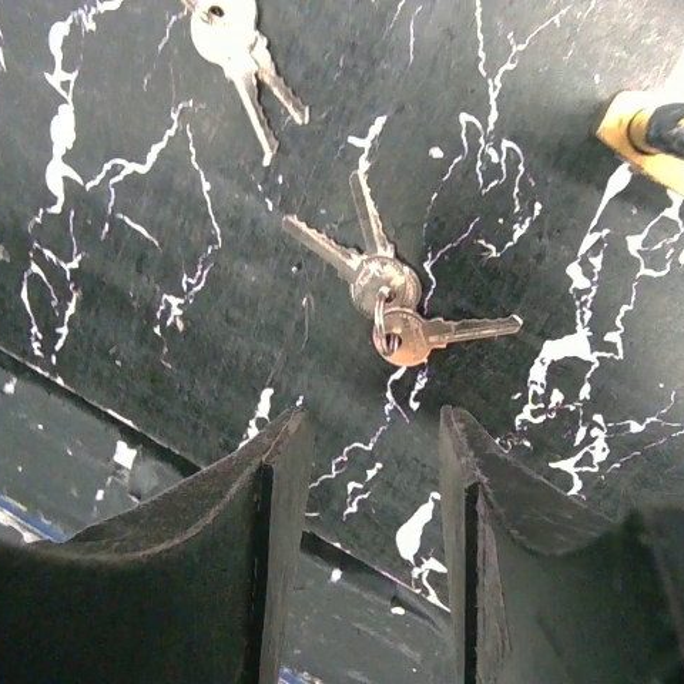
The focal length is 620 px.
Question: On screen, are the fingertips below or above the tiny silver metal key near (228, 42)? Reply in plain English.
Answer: The fingertips appear below the tiny silver metal key near (228, 42) in the photo.

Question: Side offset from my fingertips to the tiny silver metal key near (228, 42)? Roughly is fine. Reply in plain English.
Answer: Measured sideways from the fingers, the position of the tiny silver metal key near (228, 42) is 40 mm to the left.

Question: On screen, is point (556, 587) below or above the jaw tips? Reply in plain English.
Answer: Point (556, 587) appears below the jaw tips in the image.

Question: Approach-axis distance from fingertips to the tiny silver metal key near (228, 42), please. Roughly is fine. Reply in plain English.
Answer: Along the tool axis, the tiny silver metal key near (228, 42) sits beyond the tool tip by 94 mm.

